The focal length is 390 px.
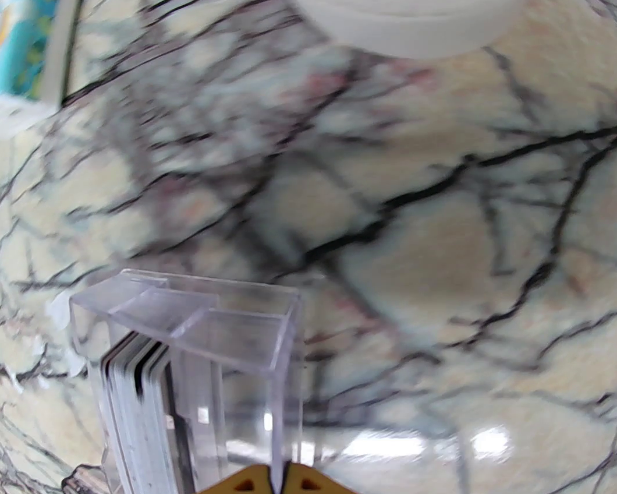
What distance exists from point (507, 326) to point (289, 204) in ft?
0.331

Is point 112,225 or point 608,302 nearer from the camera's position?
point 608,302

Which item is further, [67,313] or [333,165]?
[67,313]

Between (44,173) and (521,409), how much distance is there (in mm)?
300

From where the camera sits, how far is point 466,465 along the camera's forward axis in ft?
0.459

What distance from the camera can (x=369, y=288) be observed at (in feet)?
0.496

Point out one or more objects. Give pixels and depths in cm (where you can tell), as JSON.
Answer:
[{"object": "credit cards", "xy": [135, 416], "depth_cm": 8.9}, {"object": "clear plastic box", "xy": [199, 364]}]

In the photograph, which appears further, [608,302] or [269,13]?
[269,13]

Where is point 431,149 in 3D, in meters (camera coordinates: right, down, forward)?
(0.047, -0.037, 0.141)

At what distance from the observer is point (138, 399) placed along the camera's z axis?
89mm

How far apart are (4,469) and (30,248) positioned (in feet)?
1.062

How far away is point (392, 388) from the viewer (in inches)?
5.90

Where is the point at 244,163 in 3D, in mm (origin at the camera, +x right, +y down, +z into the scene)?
(-27, -36, 165)

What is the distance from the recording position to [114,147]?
0.189m

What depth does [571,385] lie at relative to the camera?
0.410 feet

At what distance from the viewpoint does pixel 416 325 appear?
0.146m

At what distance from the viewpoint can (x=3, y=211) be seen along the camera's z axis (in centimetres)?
23.4

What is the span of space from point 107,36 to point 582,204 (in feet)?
0.867
